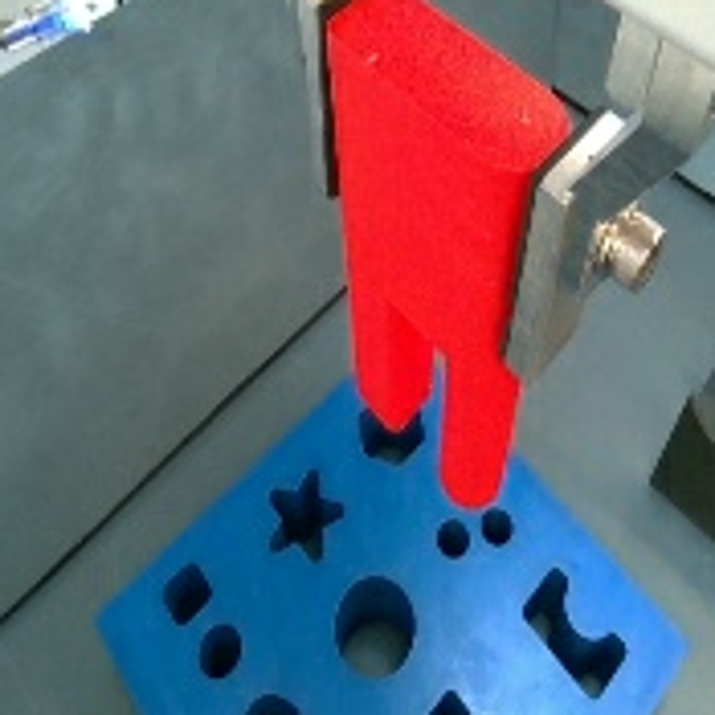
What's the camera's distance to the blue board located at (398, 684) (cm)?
Around 32.8 cm.

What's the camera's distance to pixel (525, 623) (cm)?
Around 33.9 cm.

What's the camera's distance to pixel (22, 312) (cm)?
Around 40.7 cm.

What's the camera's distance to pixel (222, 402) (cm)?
Around 47.1 cm.

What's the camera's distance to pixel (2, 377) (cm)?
Around 40.2 cm.

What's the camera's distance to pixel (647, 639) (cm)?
Around 33.1 cm.

